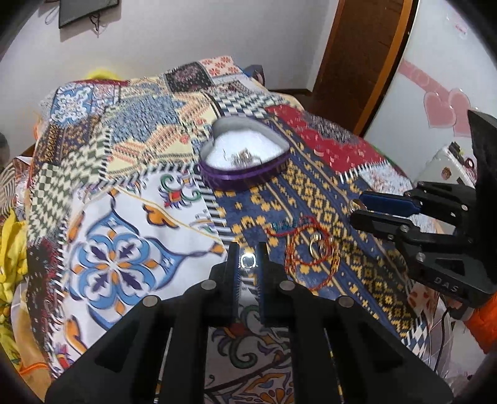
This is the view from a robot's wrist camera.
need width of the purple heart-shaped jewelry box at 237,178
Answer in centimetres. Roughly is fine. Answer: Around 10 cm
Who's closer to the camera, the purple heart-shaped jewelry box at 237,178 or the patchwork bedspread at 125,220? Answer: The patchwork bedspread
